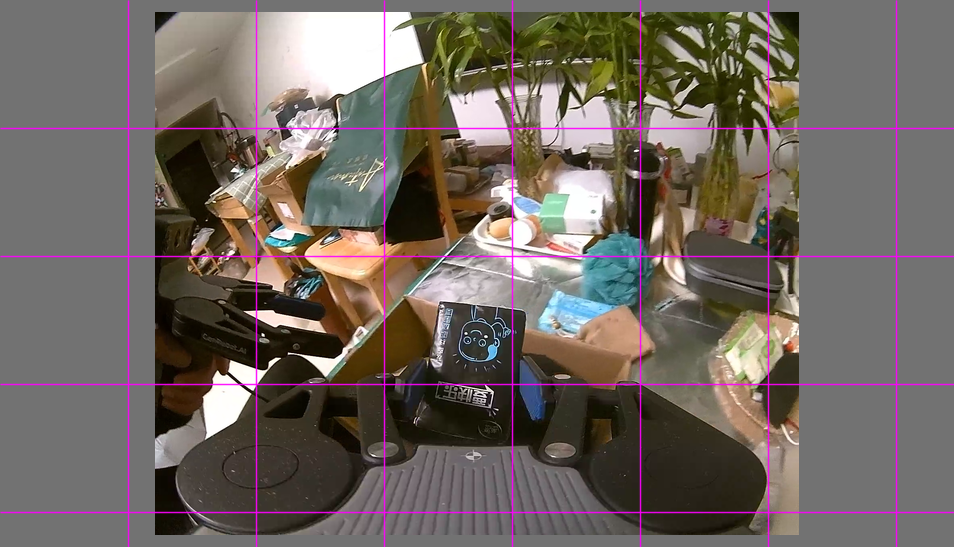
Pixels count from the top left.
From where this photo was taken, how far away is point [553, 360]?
0.276 meters
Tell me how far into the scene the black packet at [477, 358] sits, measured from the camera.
0.128 meters
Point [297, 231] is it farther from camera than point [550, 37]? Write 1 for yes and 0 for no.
1
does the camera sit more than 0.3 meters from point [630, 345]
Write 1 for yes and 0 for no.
1
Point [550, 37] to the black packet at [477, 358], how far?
0.576 meters
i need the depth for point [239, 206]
1.173 meters
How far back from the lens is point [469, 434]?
0.118 meters
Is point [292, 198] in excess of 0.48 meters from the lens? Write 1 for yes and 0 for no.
1
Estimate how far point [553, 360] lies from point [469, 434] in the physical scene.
0.177 meters
